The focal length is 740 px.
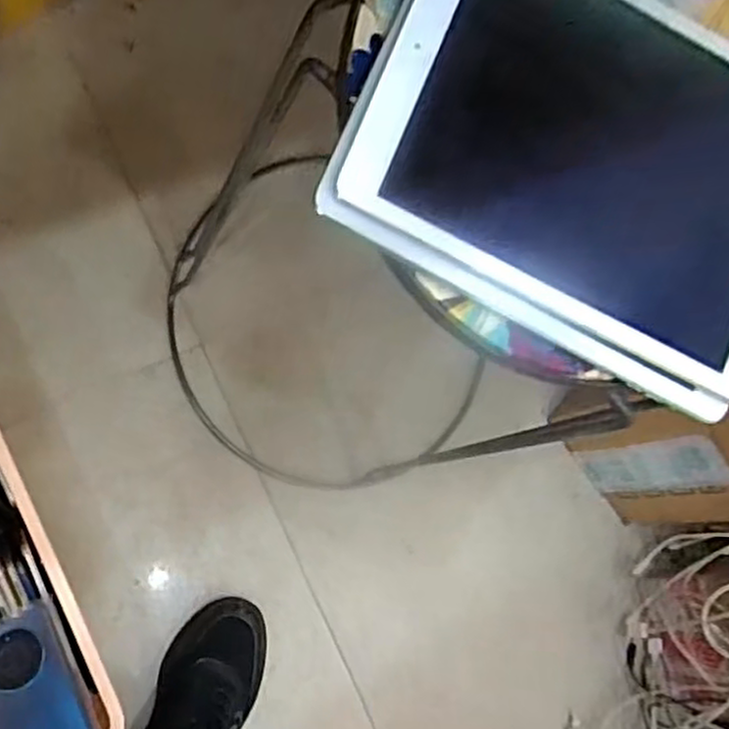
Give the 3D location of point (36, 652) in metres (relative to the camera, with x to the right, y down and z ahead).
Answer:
(-0.257, 0.225, 0.518)

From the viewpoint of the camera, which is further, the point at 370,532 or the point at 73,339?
the point at 370,532

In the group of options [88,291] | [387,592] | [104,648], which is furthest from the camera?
[387,592]

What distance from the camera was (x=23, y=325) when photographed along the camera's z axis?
70.3 centimetres

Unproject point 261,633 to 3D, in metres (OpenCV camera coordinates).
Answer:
(-0.106, 0.276, 0.725)

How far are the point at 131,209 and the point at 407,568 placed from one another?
48.3 cm

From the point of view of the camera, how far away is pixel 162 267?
2.536 ft

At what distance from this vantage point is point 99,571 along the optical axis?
0.68 metres

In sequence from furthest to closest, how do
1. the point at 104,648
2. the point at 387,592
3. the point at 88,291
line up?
1. the point at 387,592
2. the point at 88,291
3. the point at 104,648

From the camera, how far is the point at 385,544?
0.83 metres

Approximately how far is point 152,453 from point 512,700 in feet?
1.64

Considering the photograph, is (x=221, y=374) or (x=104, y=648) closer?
(x=104, y=648)

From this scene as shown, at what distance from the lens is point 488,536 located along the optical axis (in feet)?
2.84

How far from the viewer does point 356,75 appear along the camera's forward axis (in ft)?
1.34

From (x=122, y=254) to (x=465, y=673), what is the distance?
592 mm

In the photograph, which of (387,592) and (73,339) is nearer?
(73,339)

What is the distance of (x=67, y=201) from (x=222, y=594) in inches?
17.01

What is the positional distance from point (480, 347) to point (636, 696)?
0.65m

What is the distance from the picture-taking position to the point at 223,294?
2.607ft

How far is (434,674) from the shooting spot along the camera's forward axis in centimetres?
82.9

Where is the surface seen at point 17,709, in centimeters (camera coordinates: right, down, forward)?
(-26.4, 26.3, 49.2)

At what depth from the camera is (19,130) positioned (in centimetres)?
73.5

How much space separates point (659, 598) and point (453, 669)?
0.24 meters
